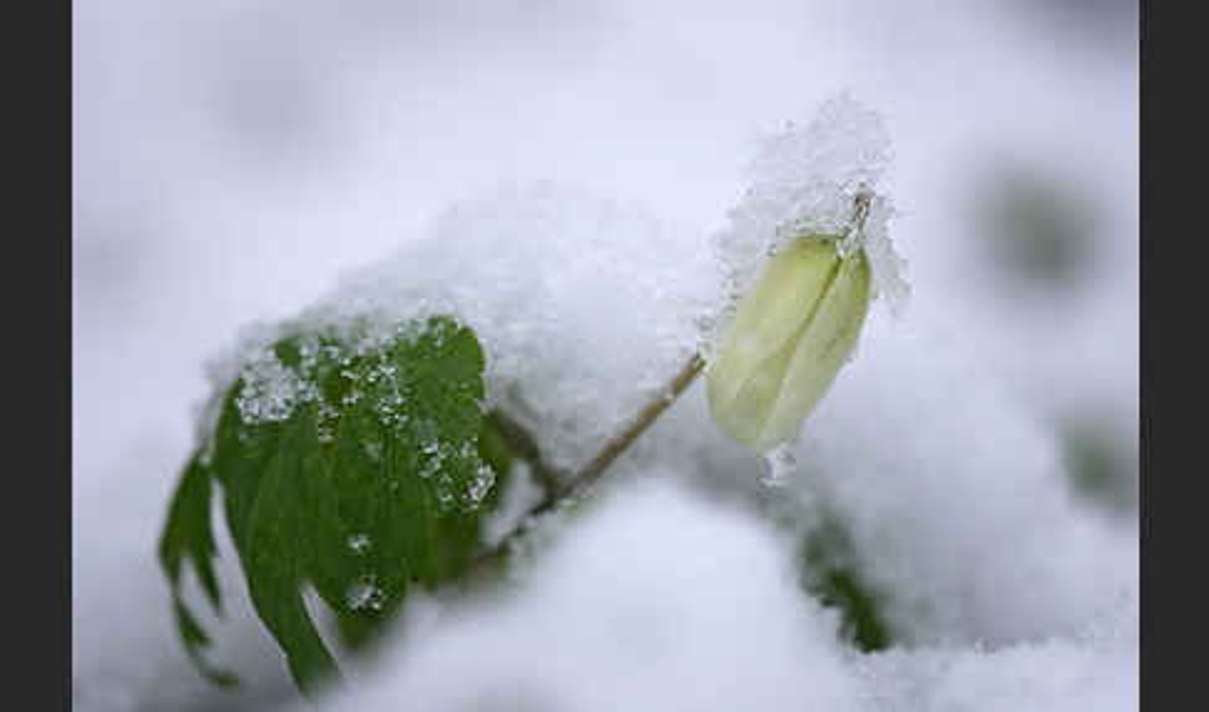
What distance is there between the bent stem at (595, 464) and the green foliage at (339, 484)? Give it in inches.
approx. 0.7 in

